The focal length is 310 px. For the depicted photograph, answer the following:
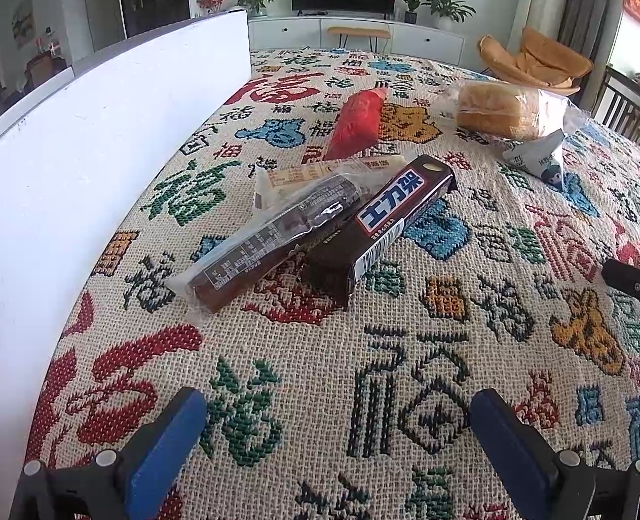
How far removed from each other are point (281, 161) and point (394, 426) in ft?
0.594

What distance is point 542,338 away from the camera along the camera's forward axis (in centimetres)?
12.1

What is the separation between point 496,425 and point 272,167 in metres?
0.196

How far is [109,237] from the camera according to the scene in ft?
0.549

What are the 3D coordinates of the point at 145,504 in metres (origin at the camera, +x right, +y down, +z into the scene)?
(-0.046, 0.059, 0.051)

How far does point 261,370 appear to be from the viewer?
4.62 inches

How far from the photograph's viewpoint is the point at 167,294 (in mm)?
142

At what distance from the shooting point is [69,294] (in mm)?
132

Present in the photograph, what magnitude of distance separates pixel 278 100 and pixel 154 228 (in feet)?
0.651

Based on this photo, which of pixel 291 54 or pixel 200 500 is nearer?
pixel 200 500

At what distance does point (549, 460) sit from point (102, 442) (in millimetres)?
161

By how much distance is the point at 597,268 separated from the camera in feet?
0.497

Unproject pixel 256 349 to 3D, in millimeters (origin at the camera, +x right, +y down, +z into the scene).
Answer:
(-26, 37, 123)

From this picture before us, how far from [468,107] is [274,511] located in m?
0.307

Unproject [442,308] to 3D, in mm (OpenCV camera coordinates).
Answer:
(56, 22, 135)

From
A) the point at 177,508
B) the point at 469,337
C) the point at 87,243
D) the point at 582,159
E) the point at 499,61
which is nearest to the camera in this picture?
the point at 177,508

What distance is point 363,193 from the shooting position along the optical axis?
156 millimetres

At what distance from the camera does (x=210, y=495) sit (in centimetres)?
8.4

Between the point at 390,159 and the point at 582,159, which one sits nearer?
the point at 390,159

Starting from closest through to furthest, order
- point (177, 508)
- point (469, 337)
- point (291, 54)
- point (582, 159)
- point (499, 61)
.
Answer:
1. point (177, 508)
2. point (469, 337)
3. point (582, 159)
4. point (291, 54)
5. point (499, 61)

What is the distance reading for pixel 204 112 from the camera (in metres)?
0.264

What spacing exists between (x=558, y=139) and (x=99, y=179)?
0.328 meters

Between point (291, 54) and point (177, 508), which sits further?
point (291, 54)
